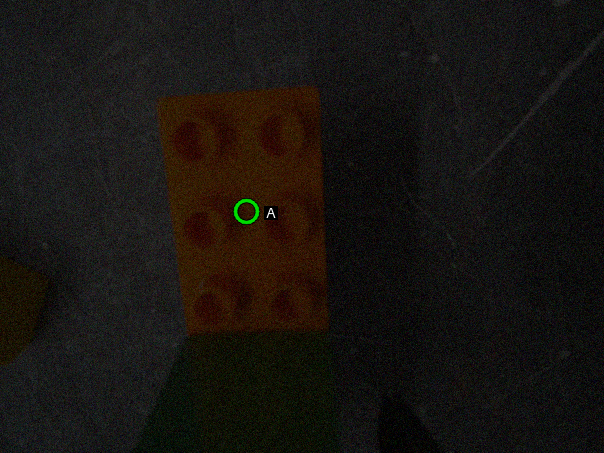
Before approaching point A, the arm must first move 10 mm left and 49 mm up.
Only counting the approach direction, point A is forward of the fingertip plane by 7 mm.
